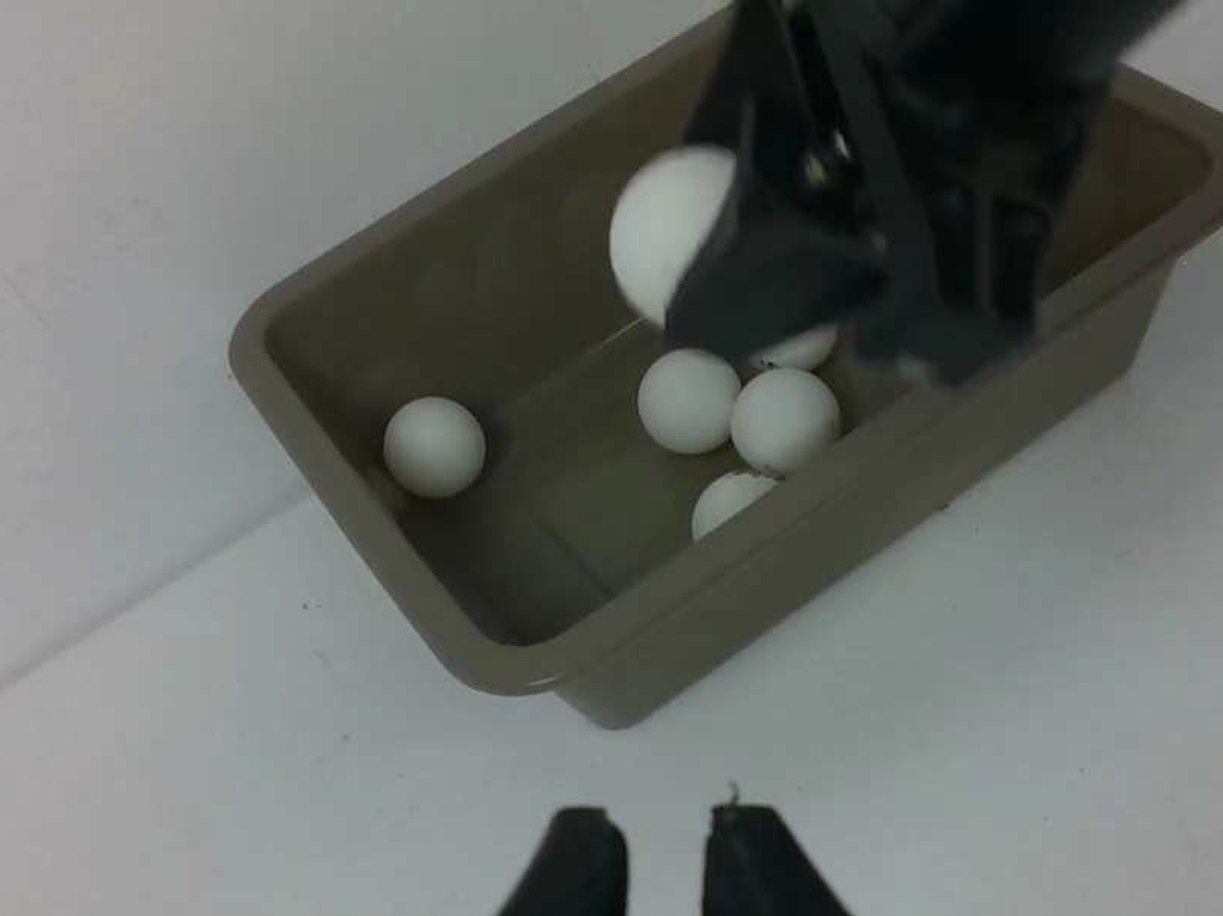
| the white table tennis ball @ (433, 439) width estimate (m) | 0.04 |
